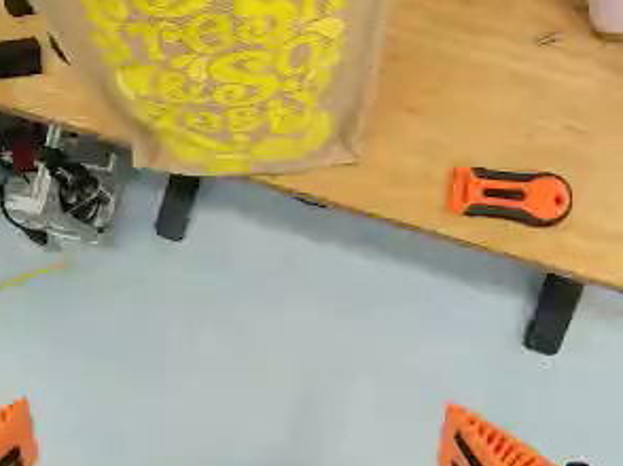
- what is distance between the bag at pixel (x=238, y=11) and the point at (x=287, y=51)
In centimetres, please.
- 4.9 cm
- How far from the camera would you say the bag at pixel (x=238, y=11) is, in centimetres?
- 31.0 cm
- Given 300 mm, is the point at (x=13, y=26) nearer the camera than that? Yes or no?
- No
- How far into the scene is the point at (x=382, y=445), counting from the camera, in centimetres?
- 113.2 cm
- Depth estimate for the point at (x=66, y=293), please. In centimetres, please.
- 114.6 cm
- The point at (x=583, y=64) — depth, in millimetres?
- 557 mm
